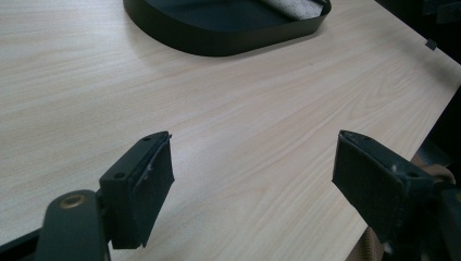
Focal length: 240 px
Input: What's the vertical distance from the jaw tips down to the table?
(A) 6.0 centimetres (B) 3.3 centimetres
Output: A
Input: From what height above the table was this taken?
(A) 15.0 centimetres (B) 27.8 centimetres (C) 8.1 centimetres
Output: A
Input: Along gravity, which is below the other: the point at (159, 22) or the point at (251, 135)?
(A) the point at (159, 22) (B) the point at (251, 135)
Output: B
